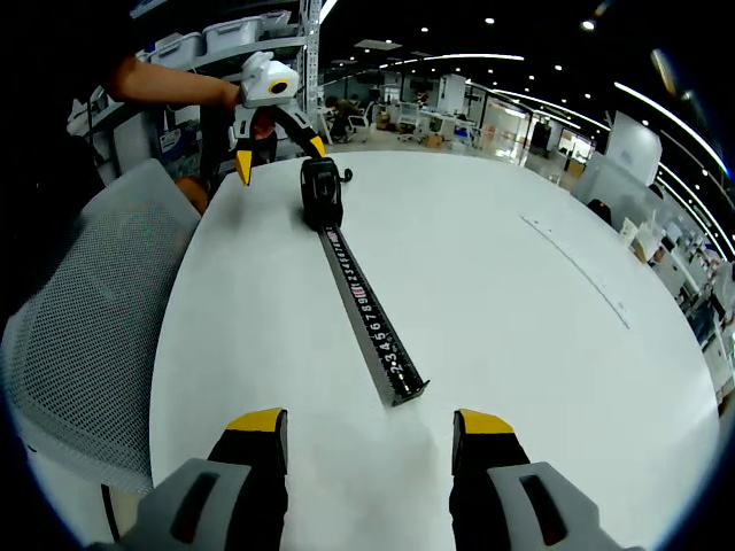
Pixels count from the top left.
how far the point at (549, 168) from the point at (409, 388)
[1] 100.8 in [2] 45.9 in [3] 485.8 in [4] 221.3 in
[4]
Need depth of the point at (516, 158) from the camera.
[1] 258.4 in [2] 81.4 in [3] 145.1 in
[3]
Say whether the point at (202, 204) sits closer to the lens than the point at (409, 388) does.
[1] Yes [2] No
[2]
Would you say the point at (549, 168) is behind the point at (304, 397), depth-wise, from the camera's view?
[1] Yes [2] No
[1]
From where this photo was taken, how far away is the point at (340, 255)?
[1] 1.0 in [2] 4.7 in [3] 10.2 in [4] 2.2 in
[3]
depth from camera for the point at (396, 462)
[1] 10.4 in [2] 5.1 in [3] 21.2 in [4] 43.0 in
[2]
